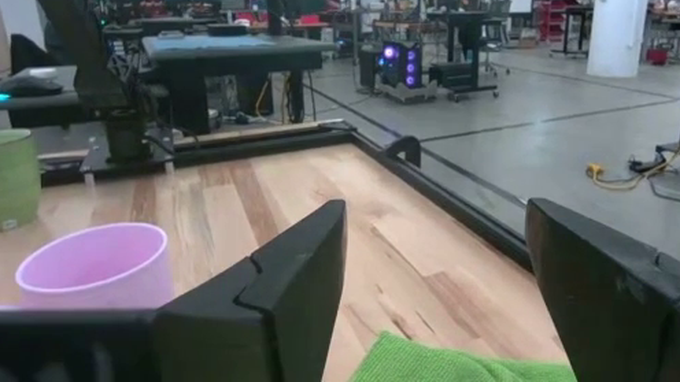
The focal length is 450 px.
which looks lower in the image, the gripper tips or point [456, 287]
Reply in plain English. Point [456, 287] is lower in the image.
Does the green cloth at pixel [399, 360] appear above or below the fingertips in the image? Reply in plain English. In the image, the green cloth at pixel [399, 360] is below the fingertips.
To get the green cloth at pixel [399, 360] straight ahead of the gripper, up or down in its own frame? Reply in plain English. For pointing at the green cloth at pixel [399, 360], the required vertical shift in the gripper's frame is down.
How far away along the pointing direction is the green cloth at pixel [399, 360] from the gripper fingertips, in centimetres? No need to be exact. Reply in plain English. The approach depth from the fingertips to the green cloth at pixel [399, 360] is about 10cm.
